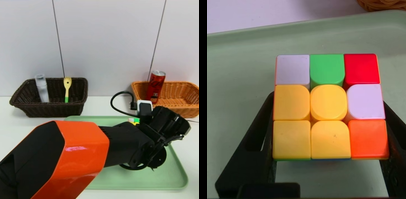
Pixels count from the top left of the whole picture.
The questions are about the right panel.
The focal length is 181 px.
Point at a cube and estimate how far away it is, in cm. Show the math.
Position in the image: (328, 106)
Endpoints: (310, 102), (347, 102)
Apparent span = 347 − 310 = 37 px
True span ≈ 2.0 cm
Depth = focal length × true span ÷ apparent span = 181 × 2.0 ÷ 37 = 9.8 cm
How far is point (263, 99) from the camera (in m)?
0.152
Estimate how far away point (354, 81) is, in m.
0.102
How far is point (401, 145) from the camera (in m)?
0.091
